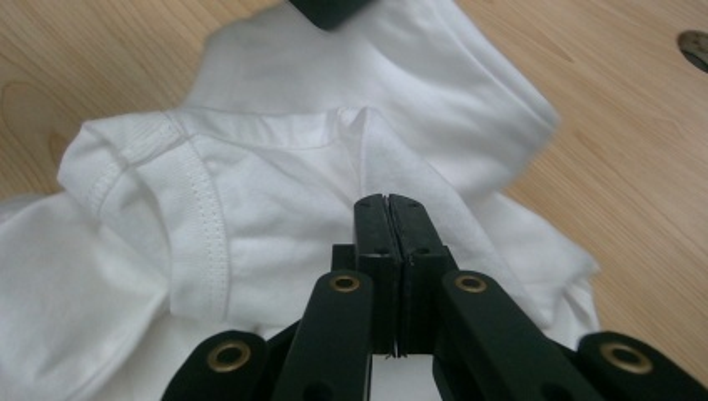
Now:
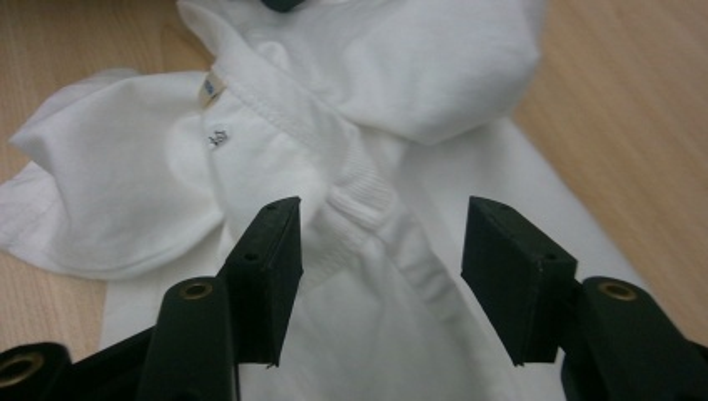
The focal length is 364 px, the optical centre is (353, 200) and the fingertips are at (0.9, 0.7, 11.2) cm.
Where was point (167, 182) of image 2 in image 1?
[103, 293]
